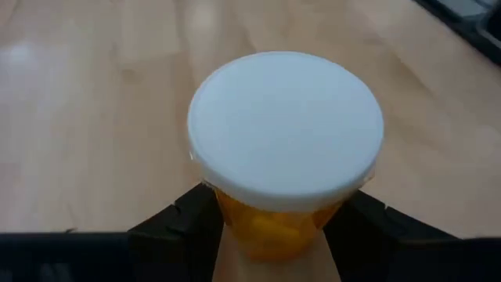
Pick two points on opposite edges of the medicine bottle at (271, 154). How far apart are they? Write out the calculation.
Physical span ≈ 4.7 cm
Edges: (211, 185), (376, 102)
Span in pixels = √((376 - 211)² + (185 - 102)²) = 185 px
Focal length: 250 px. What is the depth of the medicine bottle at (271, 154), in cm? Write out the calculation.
Distance = focal length · physical span / span in pixels = 250 · 4.7 / 185 = 6.4 cm
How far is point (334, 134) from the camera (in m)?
0.060
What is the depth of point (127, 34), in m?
0.201
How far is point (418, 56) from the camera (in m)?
0.183
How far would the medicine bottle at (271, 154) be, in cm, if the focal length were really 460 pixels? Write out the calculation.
Distance = focal length · physical span / span in pixels = 460 · 4.7 / 185 = 11.7 cm
